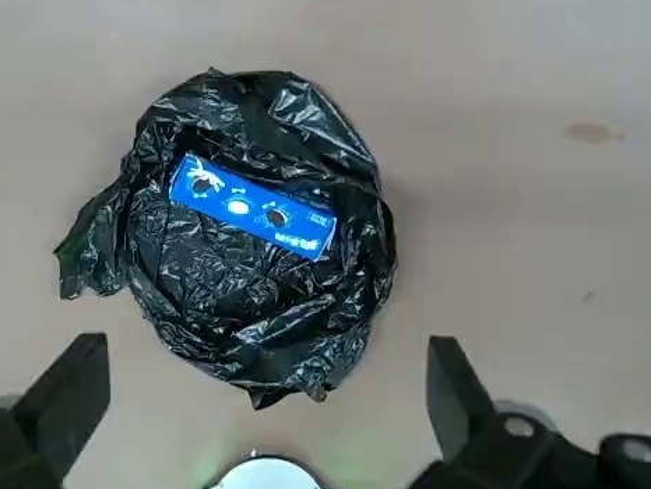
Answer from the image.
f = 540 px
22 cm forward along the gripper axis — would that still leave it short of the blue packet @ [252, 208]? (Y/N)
Y
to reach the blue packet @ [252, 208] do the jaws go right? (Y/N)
N
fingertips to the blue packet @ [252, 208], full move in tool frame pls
left: 5.0 cm, down: 4.6 cm, forward: 41.9 cm
